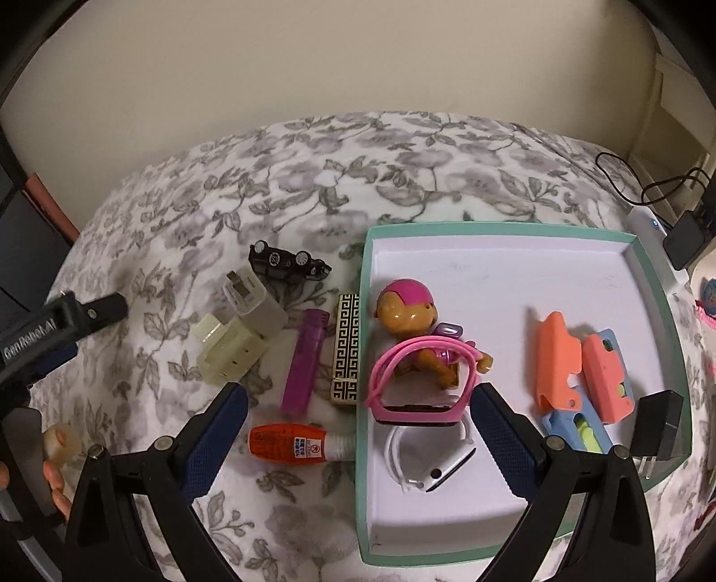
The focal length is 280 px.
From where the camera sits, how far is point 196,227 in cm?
29.3

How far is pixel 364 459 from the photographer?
142mm

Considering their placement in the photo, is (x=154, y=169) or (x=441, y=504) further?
(x=154, y=169)

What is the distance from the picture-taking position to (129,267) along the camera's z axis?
29.8cm

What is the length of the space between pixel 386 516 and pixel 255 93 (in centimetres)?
62.2

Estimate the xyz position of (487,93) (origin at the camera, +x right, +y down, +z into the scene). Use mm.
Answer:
(221, -361, 318)

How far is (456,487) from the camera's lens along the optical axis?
139mm

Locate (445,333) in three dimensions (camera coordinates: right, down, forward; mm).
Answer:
(54, 16, 160)

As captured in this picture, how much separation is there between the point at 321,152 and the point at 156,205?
0.313 metres

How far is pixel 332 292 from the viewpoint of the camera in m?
0.223

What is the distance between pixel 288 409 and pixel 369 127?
387 millimetres

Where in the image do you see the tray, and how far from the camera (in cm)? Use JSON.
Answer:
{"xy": [501, 264], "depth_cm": 20.7}

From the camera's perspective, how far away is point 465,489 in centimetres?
13.7

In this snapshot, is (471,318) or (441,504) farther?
(471,318)

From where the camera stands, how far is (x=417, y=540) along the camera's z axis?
0.412ft

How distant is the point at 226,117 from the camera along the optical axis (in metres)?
0.415

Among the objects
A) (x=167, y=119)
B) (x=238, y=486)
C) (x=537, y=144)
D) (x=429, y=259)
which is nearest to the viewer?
(x=238, y=486)

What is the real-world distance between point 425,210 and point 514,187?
0.390ft
